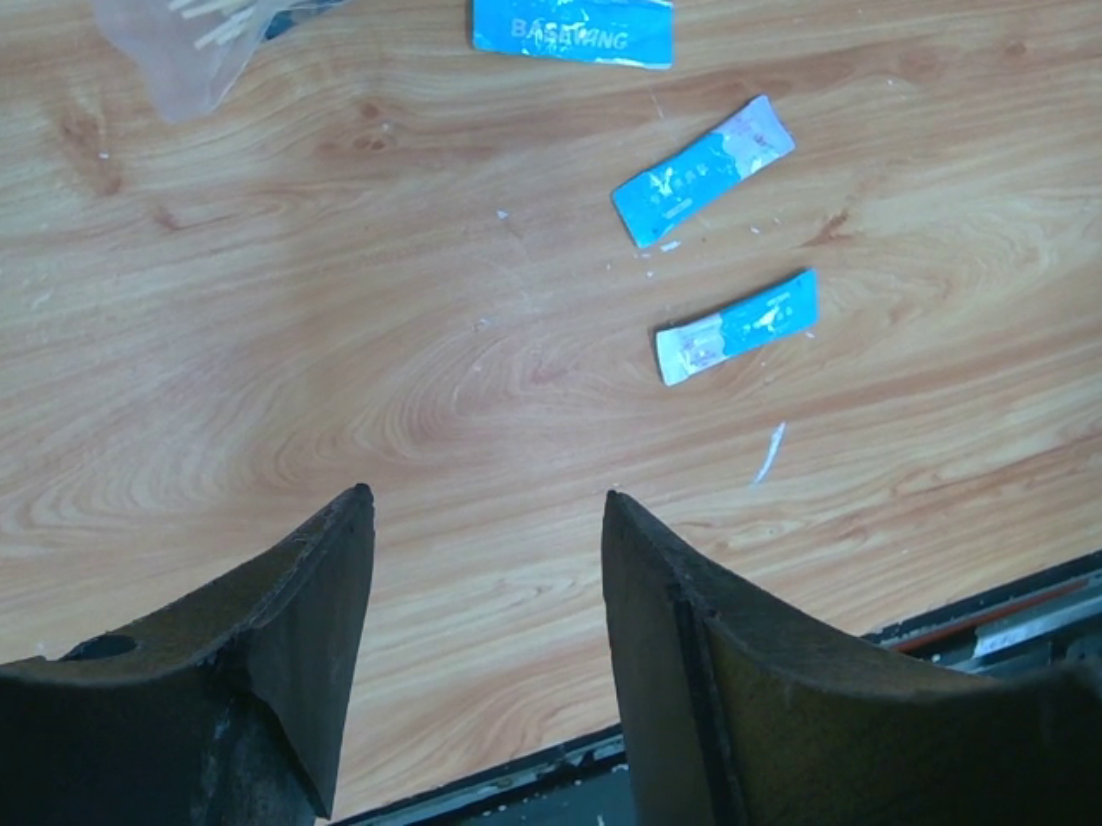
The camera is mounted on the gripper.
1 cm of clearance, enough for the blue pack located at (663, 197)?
no
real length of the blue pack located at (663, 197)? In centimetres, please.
~7.3 cm
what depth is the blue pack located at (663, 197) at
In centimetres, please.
~28.7 cm
